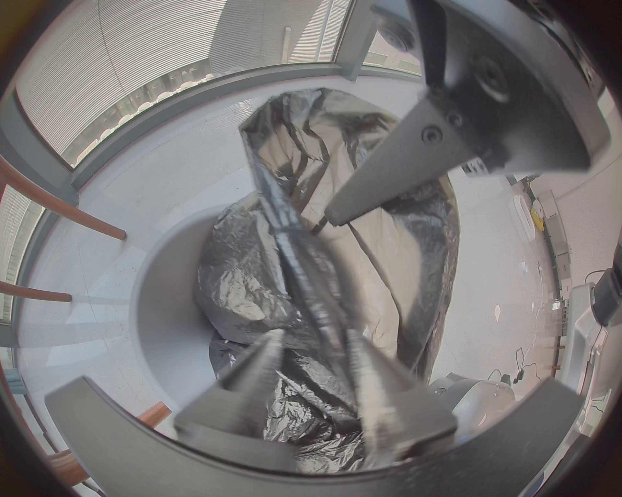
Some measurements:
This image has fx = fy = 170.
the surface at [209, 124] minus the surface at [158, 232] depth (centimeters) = 11.3
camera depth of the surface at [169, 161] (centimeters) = 38.9
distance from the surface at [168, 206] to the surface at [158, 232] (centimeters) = 7.6
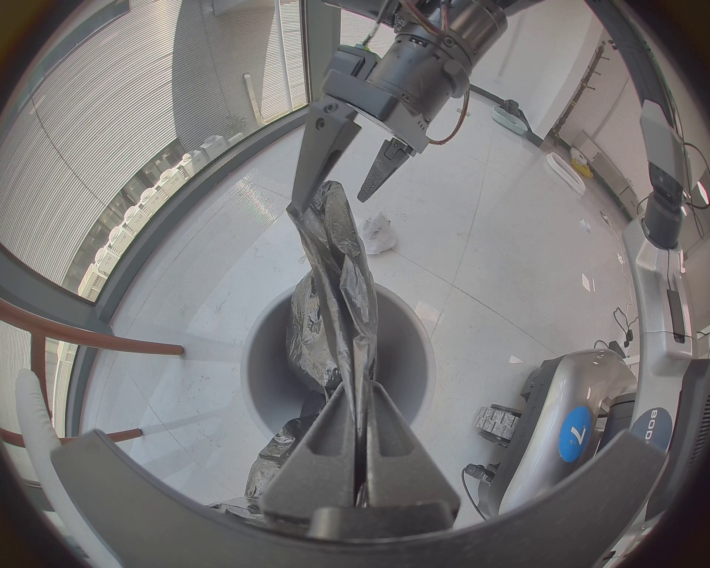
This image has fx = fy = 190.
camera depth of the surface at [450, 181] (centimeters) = 69.4
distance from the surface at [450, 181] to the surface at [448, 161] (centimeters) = 16.7
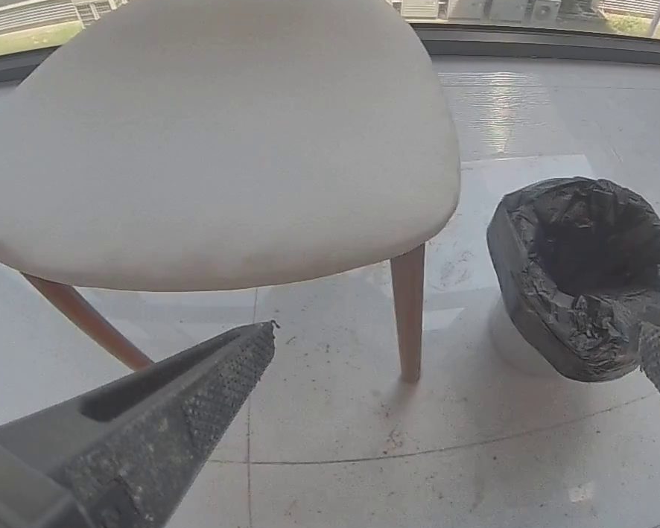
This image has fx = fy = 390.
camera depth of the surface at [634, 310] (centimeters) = 33.1
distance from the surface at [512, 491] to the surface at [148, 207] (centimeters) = 56.2
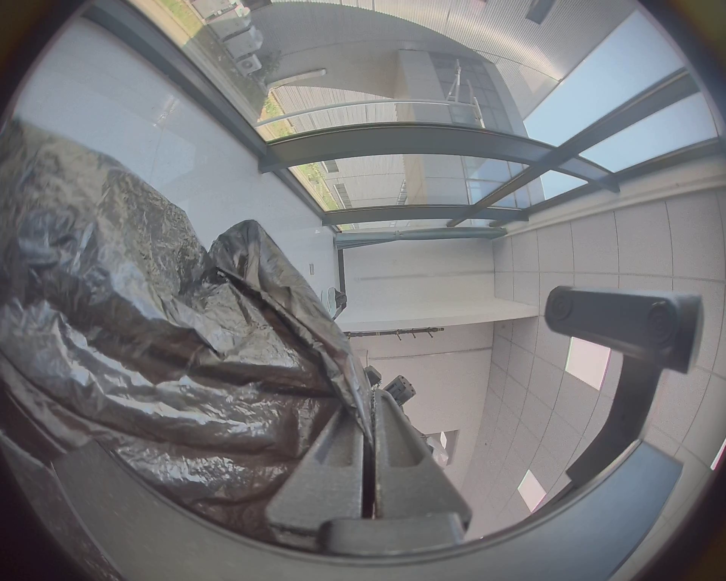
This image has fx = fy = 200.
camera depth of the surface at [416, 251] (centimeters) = 300.2
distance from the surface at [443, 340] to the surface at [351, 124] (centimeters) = 300.4
